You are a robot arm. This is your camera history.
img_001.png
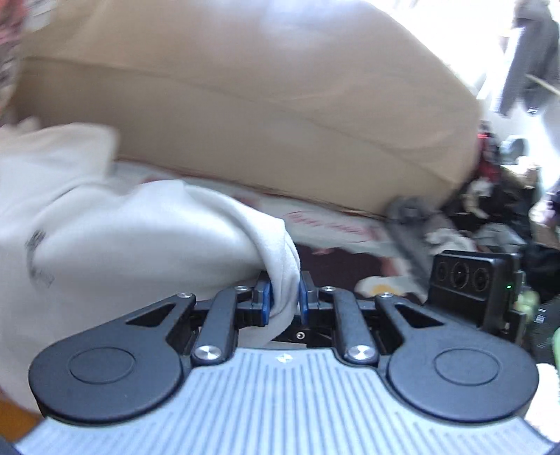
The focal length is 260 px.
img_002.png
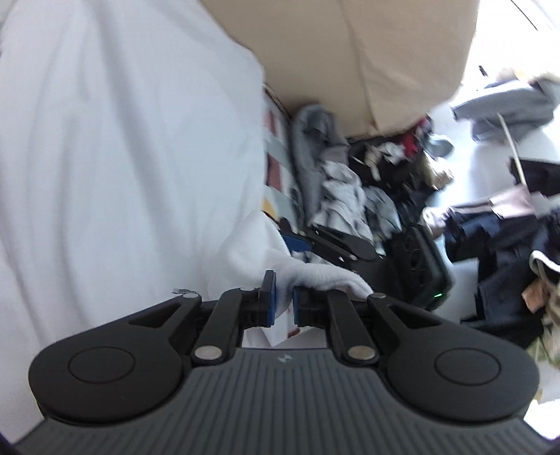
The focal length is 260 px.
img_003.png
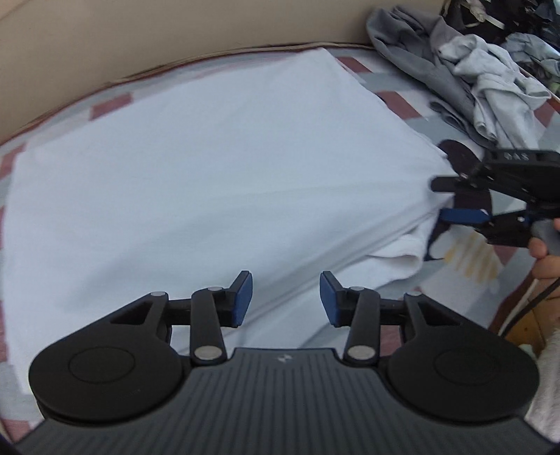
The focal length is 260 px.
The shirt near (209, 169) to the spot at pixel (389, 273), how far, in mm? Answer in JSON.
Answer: {"result_mm": 190}
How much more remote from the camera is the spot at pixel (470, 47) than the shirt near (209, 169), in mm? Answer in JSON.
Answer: {"result_mm": 94}
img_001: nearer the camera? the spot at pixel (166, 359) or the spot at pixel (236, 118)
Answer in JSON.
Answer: {"result": "spot at pixel (166, 359)"}
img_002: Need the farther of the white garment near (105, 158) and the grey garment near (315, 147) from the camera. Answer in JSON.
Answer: {"result": "grey garment"}
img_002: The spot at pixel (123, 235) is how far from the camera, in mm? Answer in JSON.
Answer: {"result_mm": 225}
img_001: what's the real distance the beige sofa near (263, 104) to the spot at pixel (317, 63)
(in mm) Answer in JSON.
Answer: {"result_mm": 158}
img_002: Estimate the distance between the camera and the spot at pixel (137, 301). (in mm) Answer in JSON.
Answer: {"result_mm": 221}
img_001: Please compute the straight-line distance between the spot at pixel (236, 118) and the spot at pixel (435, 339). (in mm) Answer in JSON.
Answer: {"result_mm": 570}
